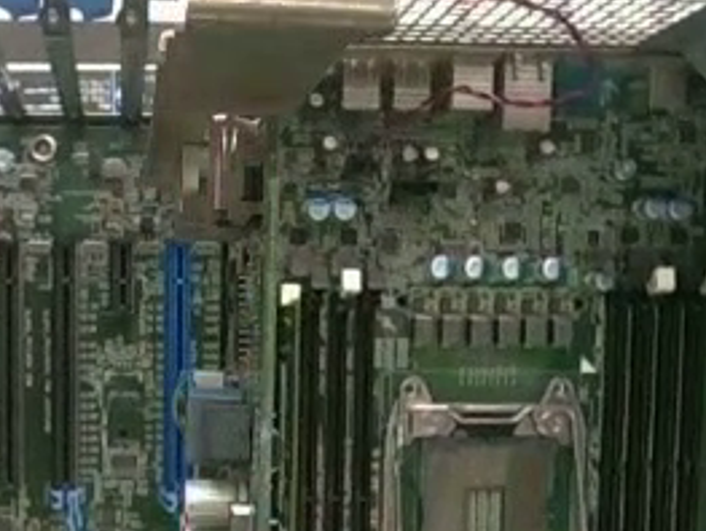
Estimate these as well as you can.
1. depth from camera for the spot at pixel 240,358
15.4 inches
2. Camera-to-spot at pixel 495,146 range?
16.3 inches
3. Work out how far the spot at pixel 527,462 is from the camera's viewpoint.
16.1 inches
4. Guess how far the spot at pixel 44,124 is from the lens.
15.0 inches
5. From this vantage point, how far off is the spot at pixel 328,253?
15.7 inches
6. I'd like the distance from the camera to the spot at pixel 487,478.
15.9 inches
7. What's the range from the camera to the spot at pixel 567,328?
16.1 inches
